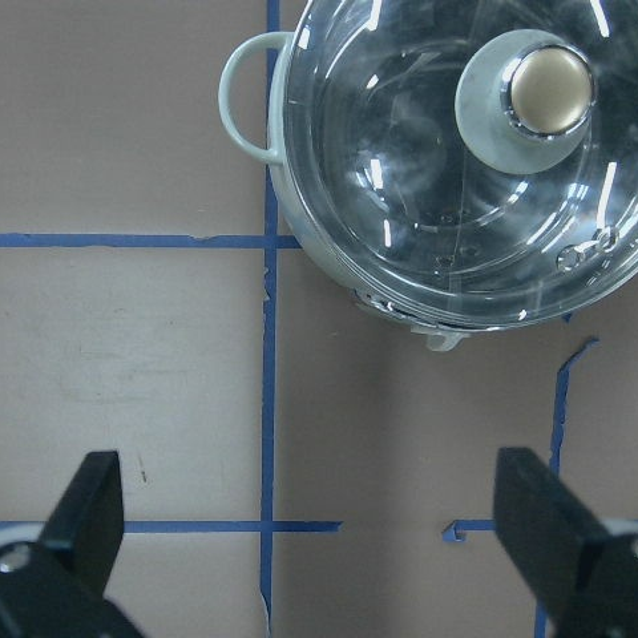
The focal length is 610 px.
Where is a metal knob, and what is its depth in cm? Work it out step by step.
Pixel: (550, 87)
Opposite edges: (551, 45), (551, 134)
Apparent span = 134 - 45 = 89 px
Actual span: about 3.8 cm
Distance from the camera = focal length * actual span / apparent span = 610 * 3.8 / 89 = 26.0 cm
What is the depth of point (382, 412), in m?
0.50
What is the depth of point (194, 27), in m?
0.47
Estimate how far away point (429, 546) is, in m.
0.51
